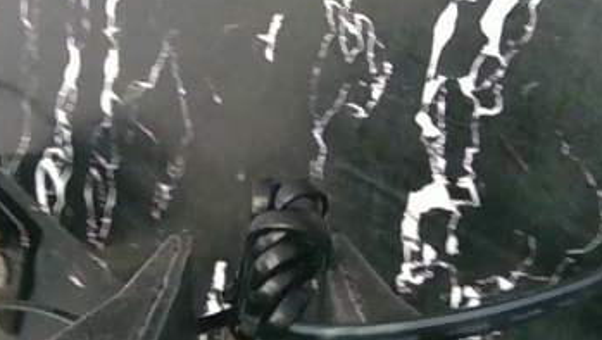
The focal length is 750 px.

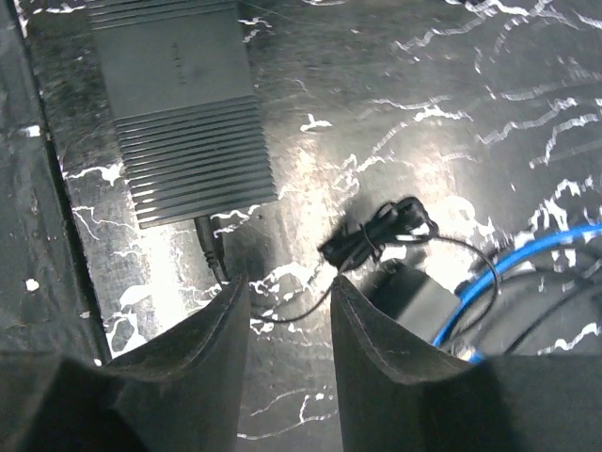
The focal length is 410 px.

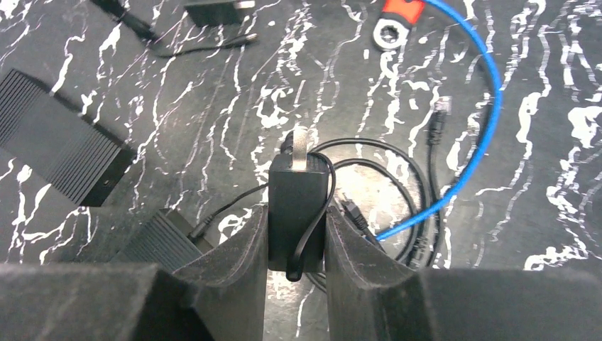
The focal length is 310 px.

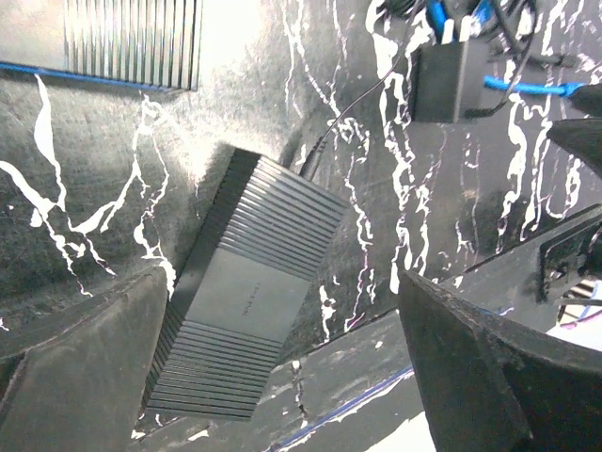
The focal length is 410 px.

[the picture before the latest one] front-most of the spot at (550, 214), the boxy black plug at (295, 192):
The boxy black plug at (295, 192)
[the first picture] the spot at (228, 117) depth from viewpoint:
27.4cm
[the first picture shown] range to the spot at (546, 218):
19.3cm
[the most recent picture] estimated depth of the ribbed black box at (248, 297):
21.3cm
